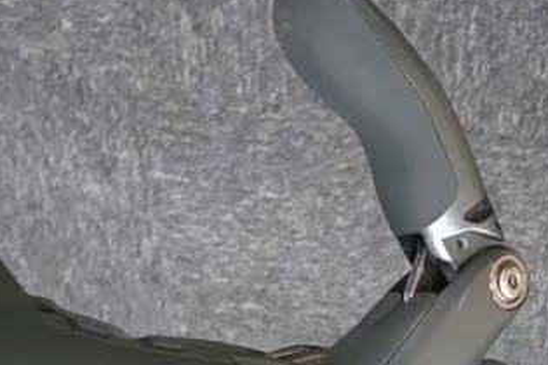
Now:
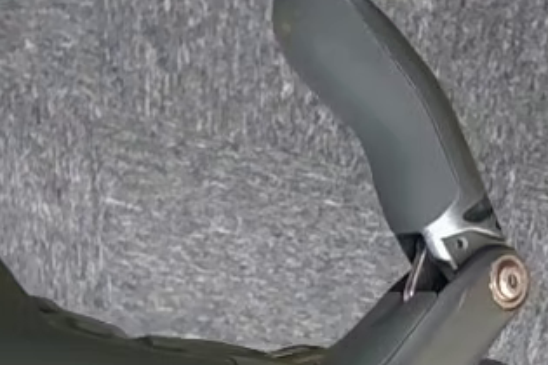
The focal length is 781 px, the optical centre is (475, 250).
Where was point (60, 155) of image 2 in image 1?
[106, 133]
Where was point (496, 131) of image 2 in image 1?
[539, 66]
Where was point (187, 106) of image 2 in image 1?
[225, 71]
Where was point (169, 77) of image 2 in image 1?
[205, 42]
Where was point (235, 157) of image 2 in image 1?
[277, 118]
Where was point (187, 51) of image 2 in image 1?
[220, 14]
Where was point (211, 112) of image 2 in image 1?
[249, 74]
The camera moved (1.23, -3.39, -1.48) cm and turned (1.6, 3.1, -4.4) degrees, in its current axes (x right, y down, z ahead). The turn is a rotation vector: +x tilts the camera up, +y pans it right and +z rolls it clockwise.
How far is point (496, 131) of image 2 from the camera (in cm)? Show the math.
Match in image 1: (539, 66)
Lens distortion: small
Without the rotation = (539, 66) rotated by (-1.6, -3.1, 4.4) degrees = (509, 93)
Parallax in y = 93 − 131 = -38 px
Pixels from centre = 93 − 250 = -157 px
Depth = (focal length × move down − pixels from centre × move ahead) / parallax = (781 × (-3.39) − (-157) × (-1.48)) / (-38) = (-2647.59 − 232.36) / (-38) = -2879.95 / (-38) = 75.8 cm
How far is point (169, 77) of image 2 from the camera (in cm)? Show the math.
Match in image 1: (205, 42)
Lens distortion: small
Without the rotation = (205, 42) rotated by (-1.6, -3.1, 4.4) degrees = (175, 39)
Parallax in y = 39 − 77 = -38 px
Pixels from centre = 39 − 250 = -211 px
Depth = (focal length × move down − pixels from centre × move ahead) / parallax = (781 × (-3.39) − (-211) × (-1.48)) / (-38) = (-2647.59 − 312.28) / (-38) = -2959.87 / (-38) = 77.9 cm
